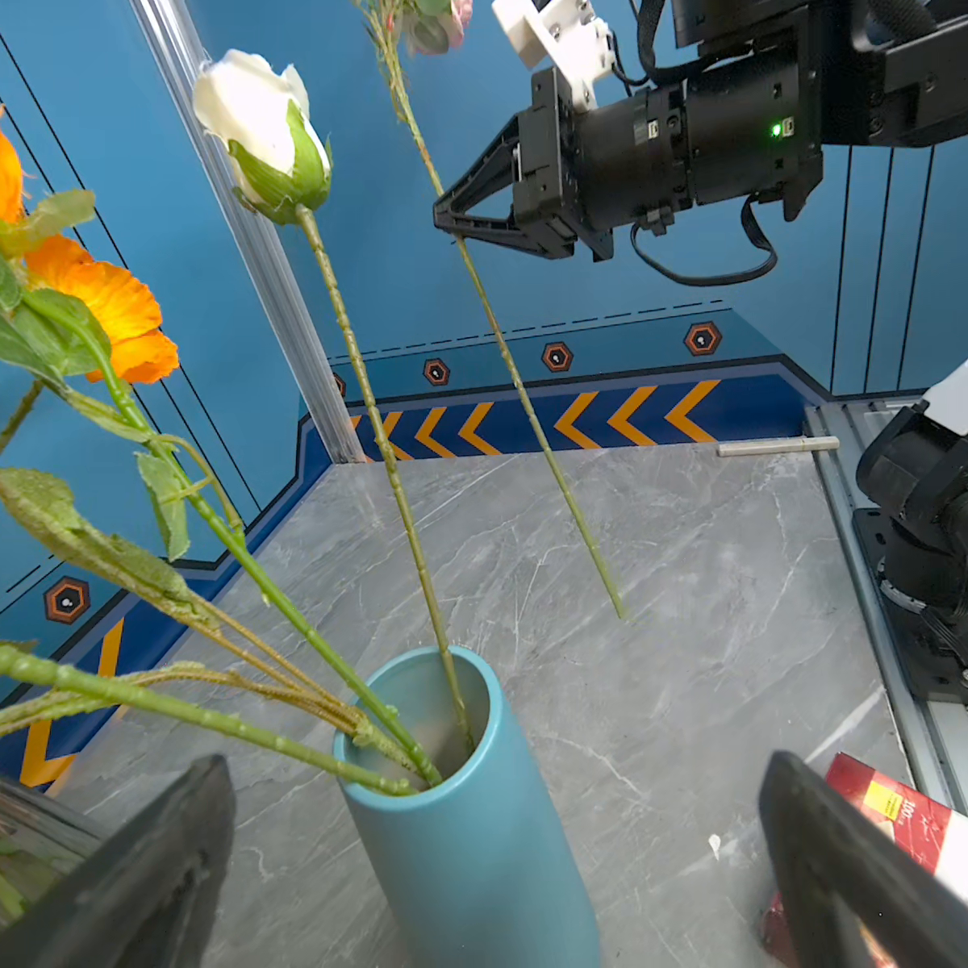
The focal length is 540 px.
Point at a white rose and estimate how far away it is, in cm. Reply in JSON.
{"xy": [261, 127], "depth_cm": 22.7}
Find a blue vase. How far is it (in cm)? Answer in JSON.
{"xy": [463, 820], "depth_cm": 20.1}
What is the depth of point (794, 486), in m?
0.601
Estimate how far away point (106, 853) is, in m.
0.070
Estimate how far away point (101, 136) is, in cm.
61.5
